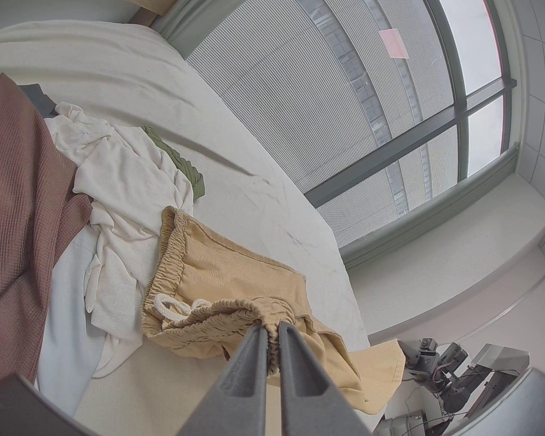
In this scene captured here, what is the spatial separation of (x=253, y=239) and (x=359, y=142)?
1.293 m

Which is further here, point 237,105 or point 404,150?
point 404,150

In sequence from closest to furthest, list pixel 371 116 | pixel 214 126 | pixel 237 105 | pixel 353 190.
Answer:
pixel 214 126, pixel 237 105, pixel 371 116, pixel 353 190

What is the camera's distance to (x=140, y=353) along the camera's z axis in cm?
14.5

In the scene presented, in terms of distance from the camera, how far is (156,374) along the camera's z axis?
0.474ft

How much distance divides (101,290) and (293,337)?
17.6cm

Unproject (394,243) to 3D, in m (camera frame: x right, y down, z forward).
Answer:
(1.290, 0.253, 1.766)

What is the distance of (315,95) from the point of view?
1.075m

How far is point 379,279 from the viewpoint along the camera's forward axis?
1.835 metres

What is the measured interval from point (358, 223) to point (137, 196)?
1886 millimetres

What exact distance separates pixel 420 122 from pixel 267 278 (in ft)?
5.706

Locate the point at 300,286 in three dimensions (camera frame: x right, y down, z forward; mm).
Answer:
(80, 195, 516)

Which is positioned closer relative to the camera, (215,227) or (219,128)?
(215,227)

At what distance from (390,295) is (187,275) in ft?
6.998

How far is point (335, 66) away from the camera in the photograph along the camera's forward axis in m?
0.957

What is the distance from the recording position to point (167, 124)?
37.3 centimetres

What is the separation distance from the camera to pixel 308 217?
1113mm

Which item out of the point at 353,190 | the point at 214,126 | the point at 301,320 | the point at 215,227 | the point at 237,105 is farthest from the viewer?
the point at 353,190

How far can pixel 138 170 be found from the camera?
8.22 inches

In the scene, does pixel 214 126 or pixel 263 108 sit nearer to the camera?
pixel 214 126

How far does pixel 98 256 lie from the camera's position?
137 millimetres

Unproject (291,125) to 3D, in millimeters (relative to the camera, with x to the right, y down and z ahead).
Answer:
(127, -623, 1199)

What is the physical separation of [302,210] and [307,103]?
70.7 cm
